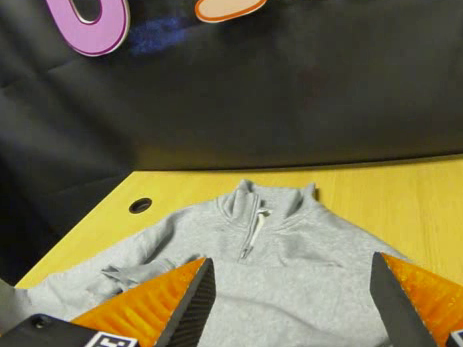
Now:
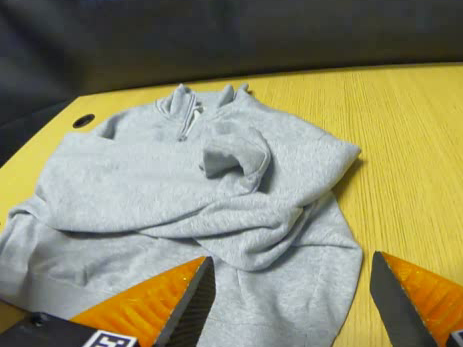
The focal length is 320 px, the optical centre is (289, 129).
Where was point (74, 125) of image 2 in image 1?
[131, 209]
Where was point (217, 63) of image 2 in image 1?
[282, 153]
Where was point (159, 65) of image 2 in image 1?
[219, 150]
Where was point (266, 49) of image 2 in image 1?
[335, 139]
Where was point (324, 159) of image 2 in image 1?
hidden
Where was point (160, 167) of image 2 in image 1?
[229, 291]
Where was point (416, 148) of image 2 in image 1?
out of view
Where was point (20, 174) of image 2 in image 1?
[74, 256]
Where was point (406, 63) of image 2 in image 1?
out of view
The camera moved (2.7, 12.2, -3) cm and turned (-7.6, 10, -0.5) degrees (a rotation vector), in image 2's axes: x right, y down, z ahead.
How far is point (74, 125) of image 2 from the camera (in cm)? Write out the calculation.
In image 1: (131, 209)
Lens distortion: too large to triangulate
Depth ~ 60.8 cm
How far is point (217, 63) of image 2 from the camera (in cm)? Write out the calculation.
In image 1: (282, 153)
Lens distortion: too large to triangulate
Depth ~ 63.4 cm
